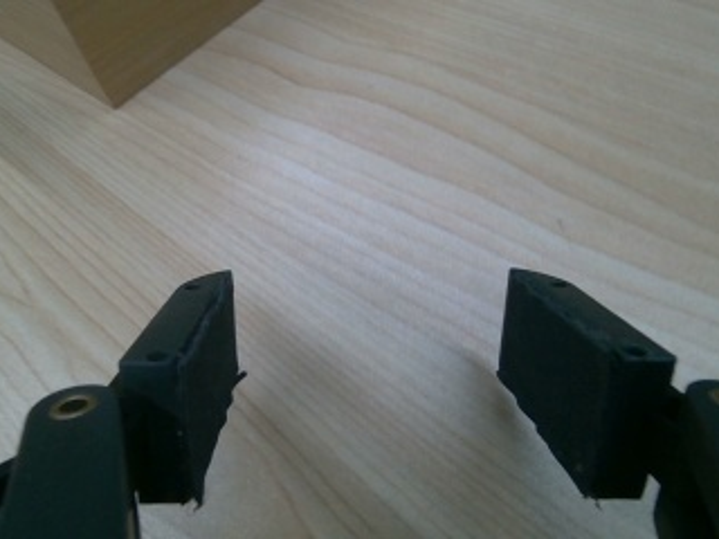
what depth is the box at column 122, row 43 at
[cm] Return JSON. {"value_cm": 15.1}
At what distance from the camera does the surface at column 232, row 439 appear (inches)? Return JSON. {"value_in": 4.2}
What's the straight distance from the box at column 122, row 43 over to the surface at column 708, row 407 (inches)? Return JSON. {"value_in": 6.8}
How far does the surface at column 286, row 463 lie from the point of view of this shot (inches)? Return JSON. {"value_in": 4.1}
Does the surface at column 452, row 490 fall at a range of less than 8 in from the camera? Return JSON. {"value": true}
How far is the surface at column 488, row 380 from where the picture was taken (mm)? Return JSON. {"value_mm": 113}
